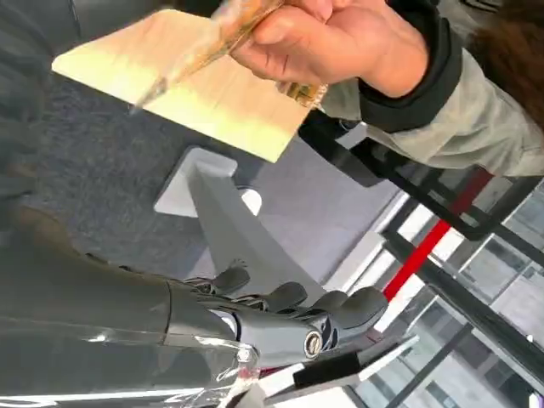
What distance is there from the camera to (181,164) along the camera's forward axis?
57.65 inches

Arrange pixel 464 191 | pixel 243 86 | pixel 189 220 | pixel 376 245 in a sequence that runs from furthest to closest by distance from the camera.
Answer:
pixel 376 245 > pixel 189 220 > pixel 464 191 > pixel 243 86

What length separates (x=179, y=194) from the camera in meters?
1.565

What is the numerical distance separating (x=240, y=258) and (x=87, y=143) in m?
0.628

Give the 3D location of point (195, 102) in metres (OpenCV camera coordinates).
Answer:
(-0.094, -0.126, 0.462)

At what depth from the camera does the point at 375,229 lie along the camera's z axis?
3358mm

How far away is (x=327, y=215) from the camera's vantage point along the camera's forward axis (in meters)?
2.660

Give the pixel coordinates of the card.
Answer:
(206, 47)

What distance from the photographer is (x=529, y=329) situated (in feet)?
8.715

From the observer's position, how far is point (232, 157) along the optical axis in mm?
1652

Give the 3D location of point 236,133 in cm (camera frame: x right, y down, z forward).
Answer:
(-5.1, -10.2, 53.8)

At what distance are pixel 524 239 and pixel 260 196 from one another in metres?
2.113

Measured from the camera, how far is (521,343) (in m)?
2.542

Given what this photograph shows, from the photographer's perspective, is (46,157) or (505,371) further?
(505,371)

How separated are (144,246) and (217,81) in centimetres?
136.1

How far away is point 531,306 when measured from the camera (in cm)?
267.2

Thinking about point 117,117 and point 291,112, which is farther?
point 117,117

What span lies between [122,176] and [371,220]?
240.6cm
